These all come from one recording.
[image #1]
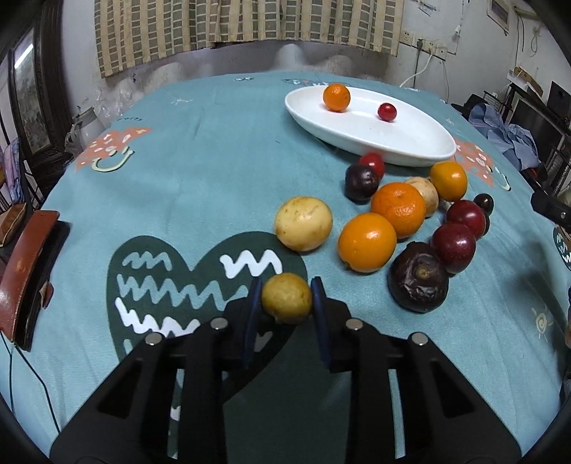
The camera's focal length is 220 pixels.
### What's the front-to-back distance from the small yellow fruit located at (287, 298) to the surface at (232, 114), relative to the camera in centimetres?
Roughly 18.9 centimetres

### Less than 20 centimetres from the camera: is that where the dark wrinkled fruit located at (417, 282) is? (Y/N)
Y

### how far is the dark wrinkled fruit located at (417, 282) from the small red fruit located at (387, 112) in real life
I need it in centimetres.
Roughly 28.9 centimetres

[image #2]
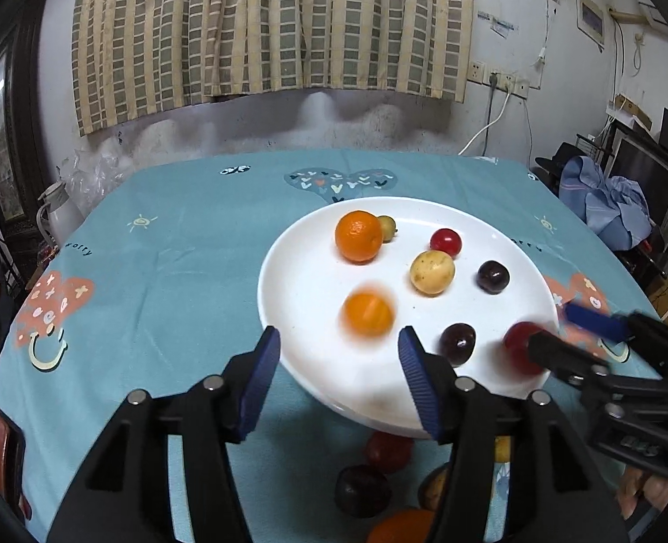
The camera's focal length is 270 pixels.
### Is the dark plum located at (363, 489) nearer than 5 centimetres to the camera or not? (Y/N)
N

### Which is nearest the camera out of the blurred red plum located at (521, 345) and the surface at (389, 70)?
The blurred red plum located at (521, 345)

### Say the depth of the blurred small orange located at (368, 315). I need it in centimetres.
Roughly 17.6 centimetres

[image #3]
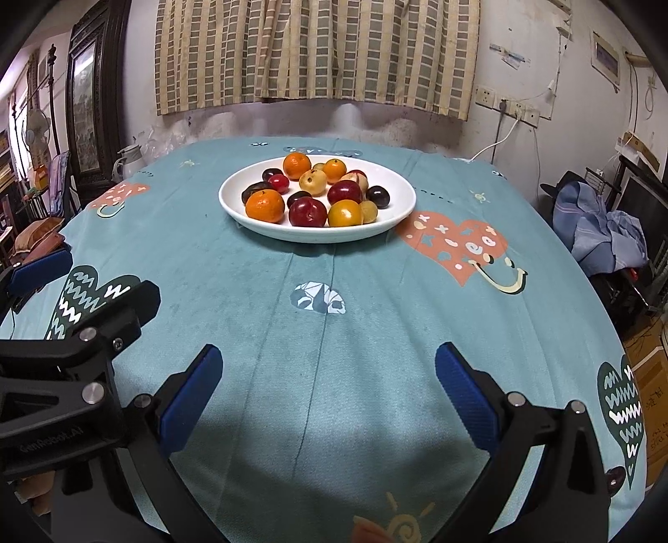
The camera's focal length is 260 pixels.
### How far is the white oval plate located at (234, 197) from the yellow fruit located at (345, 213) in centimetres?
Roughly 16.5 centimetres

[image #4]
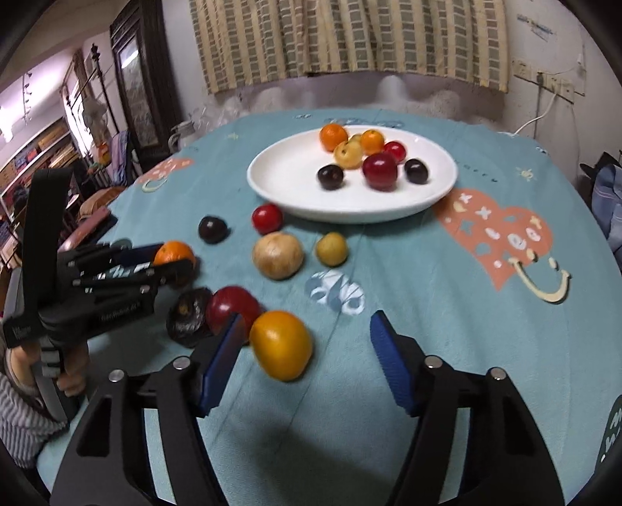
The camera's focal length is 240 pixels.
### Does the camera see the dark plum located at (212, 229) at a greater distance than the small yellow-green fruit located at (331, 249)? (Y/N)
Y

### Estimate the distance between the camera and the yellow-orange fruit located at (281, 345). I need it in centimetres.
Roughly 12.2 centimetres

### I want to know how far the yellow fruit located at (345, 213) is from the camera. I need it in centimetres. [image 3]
Roughly 25.1 centimetres

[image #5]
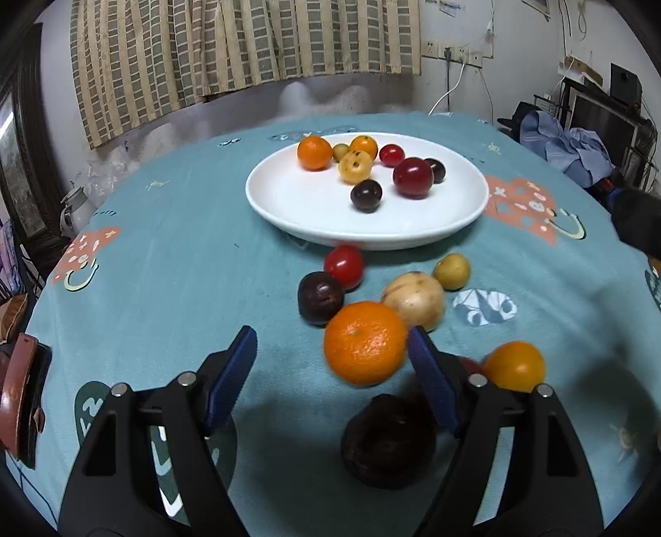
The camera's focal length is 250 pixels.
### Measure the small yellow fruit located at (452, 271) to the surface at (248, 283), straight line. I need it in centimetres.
Roughly 15.0 centimetres

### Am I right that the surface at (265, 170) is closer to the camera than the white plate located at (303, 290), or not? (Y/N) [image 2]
N

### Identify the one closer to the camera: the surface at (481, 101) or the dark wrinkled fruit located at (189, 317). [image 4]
The dark wrinkled fruit located at (189, 317)

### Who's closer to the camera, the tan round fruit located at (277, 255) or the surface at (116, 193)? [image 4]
The tan round fruit located at (277, 255)

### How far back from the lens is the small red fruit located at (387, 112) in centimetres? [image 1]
Roughly 28.9 centimetres

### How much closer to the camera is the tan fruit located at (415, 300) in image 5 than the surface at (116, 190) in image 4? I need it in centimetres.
123.6 centimetres

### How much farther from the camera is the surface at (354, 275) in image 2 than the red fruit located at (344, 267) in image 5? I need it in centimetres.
8.0 centimetres

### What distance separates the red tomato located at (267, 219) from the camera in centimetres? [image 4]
Roughly 22.5 centimetres

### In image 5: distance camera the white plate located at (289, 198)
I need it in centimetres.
Roughly 26.5 centimetres

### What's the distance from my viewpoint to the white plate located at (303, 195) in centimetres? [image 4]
Roughly 26.9 centimetres

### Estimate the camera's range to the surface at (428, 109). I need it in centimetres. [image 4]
Roughly 78.5 centimetres

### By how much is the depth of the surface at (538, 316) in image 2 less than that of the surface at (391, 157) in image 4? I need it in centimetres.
4.7 centimetres

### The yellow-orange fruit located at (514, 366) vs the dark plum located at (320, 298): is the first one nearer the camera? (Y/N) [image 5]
Y

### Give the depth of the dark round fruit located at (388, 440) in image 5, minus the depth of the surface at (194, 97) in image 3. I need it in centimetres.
-77.5 centimetres

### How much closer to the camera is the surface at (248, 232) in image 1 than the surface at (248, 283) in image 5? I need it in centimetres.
2.9 centimetres

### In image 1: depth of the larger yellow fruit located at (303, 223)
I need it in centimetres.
Roughly 13.4 centimetres

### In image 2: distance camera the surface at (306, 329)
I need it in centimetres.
Roughly 19.8 centimetres

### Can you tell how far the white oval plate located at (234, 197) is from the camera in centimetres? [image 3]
Roughly 31.9 centimetres

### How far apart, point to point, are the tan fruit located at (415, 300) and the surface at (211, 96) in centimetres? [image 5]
Roughly 95.7 centimetres

